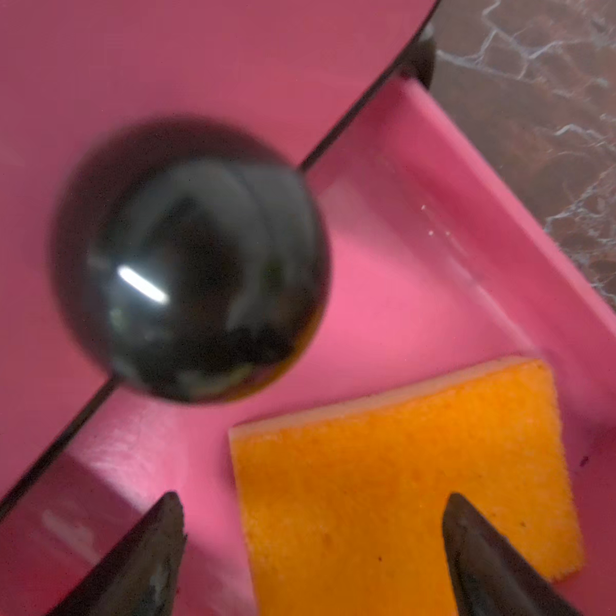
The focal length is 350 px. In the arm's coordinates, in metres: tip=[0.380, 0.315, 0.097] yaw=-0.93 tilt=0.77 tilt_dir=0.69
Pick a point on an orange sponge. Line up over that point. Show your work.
Orange sponge: at (349, 473)
Spot straight below the gripper: (313, 500)
Gap right in the picture ~ 0.011 m
Gap up in the picture ~ 0.007 m
Picture right, in the arm's axes = (cos(yaw), sin(yaw)) = (cos(-0.93), sin(-0.93)) = (0.598, -0.802)
Picture up, in the arm's axes = (-sin(yaw), cos(yaw)) = (0.802, 0.598)
Move = gap right * picture right + gap up * picture up = 0.011 * (0.598, -0.802) + 0.007 * (0.802, 0.598) = (0.012, -0.005) m
Target = tip + move = (0.380, 0.315) + (0.012, -0.005) = (0.392, 0.310) m
Distance to move = sqrt(0.012**2 + (-0.005)**2) = 0.013 m
Lined up before the move (within 0.02 m)? 0.013 < 0.02, so yes
